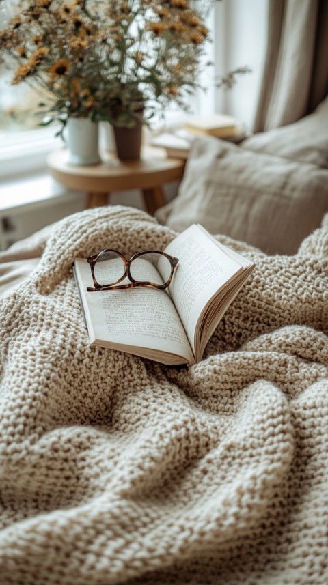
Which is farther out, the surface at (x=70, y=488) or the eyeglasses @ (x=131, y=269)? the eyeglasses @ (x=131, y=269)
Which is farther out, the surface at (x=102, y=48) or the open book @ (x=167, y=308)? the surface at (x=102, y=48)
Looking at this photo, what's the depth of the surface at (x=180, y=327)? 117 centimeters
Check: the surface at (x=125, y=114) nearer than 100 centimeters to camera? no
